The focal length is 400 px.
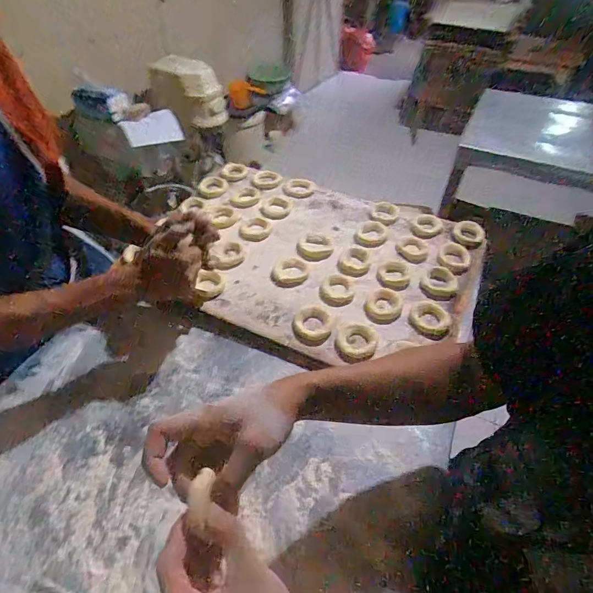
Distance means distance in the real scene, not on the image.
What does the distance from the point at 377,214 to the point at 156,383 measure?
22.23 inches

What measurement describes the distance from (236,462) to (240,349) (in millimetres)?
320

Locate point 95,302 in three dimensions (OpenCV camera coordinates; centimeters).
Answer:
(-34.0, 1.0, 67.1)

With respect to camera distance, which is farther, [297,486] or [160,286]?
[160,286]

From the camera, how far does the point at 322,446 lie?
54.5 cm

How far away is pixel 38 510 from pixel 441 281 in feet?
2.280

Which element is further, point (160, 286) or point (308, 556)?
point (160, 286)

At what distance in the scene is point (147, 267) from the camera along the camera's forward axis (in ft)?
2.219

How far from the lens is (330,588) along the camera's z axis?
0.444 meters

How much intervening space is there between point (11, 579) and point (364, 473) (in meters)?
0.429

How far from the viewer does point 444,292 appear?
708 millimetres

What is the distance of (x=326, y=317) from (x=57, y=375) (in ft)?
1.448

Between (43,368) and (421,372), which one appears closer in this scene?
(421,372)

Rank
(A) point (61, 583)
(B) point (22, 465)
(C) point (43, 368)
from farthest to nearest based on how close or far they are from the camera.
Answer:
(C) point (43, 368) → (B) point (22, 465) → (A) point (61, 583)

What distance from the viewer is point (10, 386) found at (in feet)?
1.992

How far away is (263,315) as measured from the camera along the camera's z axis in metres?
0.683

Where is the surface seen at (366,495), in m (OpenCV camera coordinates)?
(0.089, 0.254, 0.506)

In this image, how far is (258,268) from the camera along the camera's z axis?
2.478 feet

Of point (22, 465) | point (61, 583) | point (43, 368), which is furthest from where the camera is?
point (43, 368)

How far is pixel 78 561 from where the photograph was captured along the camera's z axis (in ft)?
1.516

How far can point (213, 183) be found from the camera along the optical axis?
0.936m

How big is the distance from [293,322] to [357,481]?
263mm

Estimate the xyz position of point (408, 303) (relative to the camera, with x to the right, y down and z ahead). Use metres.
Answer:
(0.196, 0.013, 0.692)
